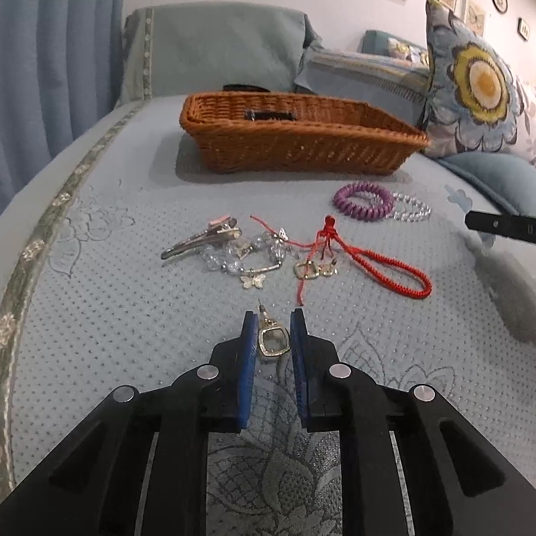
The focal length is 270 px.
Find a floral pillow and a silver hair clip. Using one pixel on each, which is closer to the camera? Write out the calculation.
Floral pillow: at (479, 107), depth ≈ 39.1 cm
Silver hair clip: at (222, 229), depth ≈ 17.6 cm
Comparison: 17.6 < 39.1
Closer: silver hair clip
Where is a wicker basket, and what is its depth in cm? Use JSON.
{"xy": [336, 135], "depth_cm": 24.2}
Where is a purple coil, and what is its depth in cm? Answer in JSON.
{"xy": [363, 213], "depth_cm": 22.4}
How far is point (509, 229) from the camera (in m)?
0.164
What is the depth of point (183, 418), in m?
0.055
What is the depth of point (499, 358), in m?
0.127
